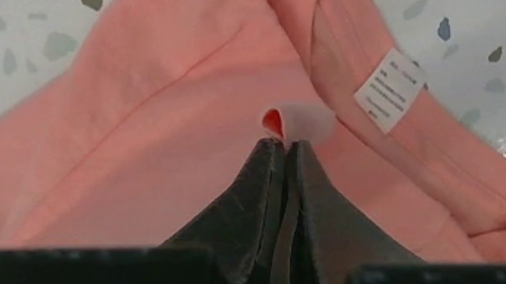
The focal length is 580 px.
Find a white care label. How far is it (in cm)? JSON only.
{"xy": [389, 93], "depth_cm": 28.2}
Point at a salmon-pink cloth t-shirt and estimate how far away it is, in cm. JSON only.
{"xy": [252, 30], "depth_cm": 28.5}
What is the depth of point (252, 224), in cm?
8.9
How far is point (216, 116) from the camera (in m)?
0.278
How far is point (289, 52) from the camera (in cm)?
28.3
